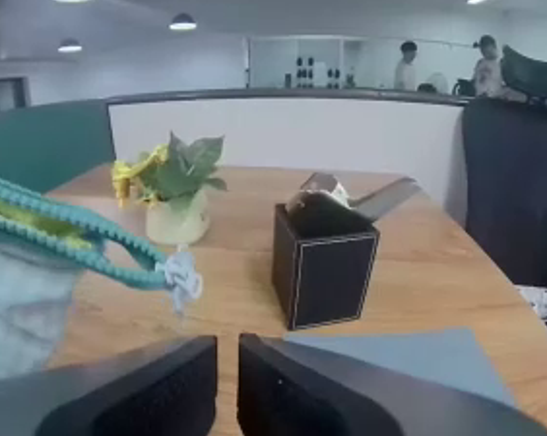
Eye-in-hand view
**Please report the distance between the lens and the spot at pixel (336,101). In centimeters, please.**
It's about 78.5 cm away.

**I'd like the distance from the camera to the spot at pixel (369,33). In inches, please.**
The depth is 177.2 in.

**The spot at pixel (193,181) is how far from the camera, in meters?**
About 0.437 m.

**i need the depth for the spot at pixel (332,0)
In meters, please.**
4.290 m or so.

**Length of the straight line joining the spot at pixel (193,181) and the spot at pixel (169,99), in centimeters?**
Looks like 52.3 cm.

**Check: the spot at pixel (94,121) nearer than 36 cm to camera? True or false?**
false

